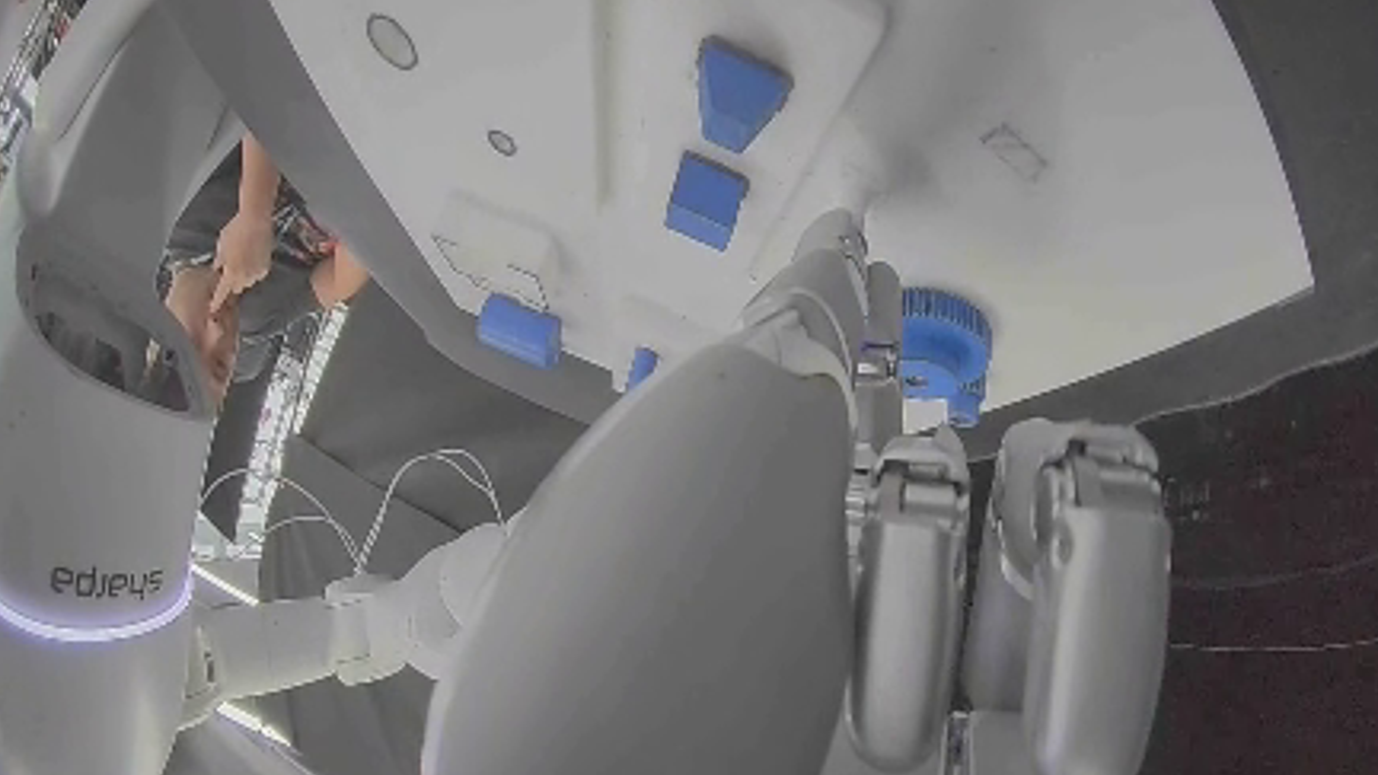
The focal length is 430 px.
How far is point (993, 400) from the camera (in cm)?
21.3
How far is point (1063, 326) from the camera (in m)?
0.146
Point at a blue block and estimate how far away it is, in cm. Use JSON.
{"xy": [741, 94], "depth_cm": 9.4}
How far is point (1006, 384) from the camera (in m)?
0.196
